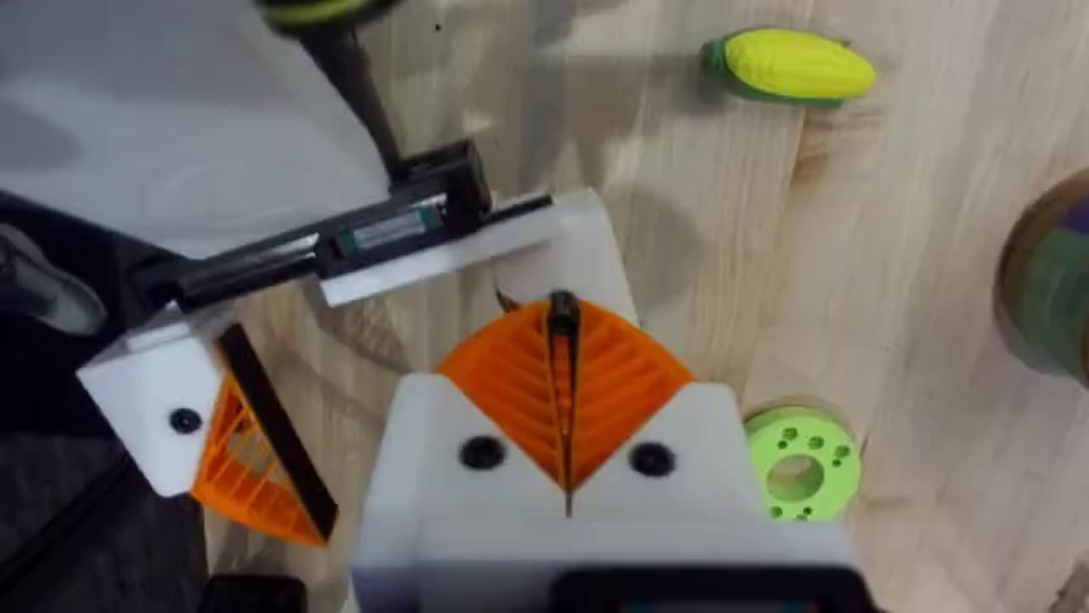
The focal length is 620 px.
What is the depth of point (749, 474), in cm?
13.5
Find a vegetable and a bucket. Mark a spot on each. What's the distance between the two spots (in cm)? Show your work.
Vegetable: at (792, 65), depth ~ 31.3 cm
Bucket: at (1055, 281), depth ~ 33.5 cm
Offset across the image ~ 18.5 cm
Depth offset = 33.5 - 31.3 = 2.2 cm
Total distance = sqrt(offset across the image**2 + depth offset**2) = sqrt(18.5**2 + 2.2**2) = 18.6 cm
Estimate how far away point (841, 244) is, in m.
0.38
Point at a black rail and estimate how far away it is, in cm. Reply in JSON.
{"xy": [392, 222], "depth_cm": 17.0}
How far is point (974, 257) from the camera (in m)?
0.38
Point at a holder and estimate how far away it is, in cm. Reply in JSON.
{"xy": [575, 247], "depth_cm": 18.9}
